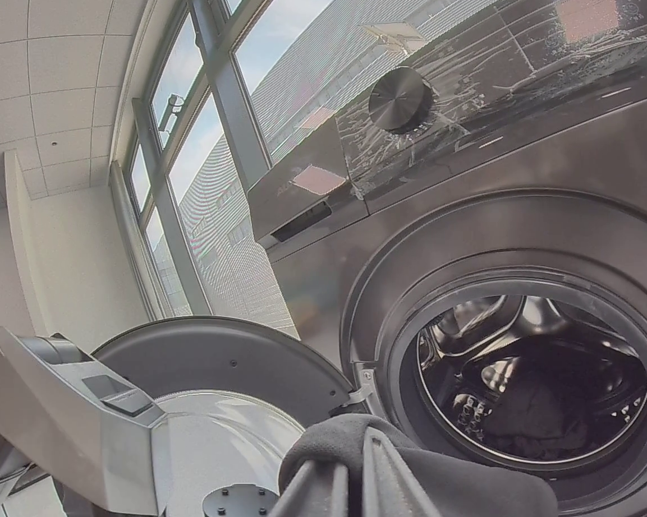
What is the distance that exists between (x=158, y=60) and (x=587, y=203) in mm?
2984

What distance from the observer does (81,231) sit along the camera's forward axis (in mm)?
2977

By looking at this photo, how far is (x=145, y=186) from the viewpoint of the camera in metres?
2.916

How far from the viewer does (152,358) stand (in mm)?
294

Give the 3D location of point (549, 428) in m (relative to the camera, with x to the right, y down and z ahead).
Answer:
(0.333, 0.251, 0.315)

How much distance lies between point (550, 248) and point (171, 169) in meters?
2.774

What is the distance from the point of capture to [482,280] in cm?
23.5

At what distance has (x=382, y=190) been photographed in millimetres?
274

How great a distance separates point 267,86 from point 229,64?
0.340m

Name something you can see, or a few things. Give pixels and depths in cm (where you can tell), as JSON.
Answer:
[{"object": "drum", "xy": [536, 393], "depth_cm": 35.9}, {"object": "cloth", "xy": [482, 506]}]

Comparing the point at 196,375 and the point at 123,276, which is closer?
the point at 196,375

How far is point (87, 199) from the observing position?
3.126 meters

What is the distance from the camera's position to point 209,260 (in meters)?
2.172

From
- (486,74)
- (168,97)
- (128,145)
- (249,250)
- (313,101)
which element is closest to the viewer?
(486,74)

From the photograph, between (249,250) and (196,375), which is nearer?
(196,375)

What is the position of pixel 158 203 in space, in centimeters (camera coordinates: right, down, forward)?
(-150.9, -51.4, 247.9)

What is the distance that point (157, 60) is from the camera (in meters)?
2.077

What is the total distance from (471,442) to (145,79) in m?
3.300
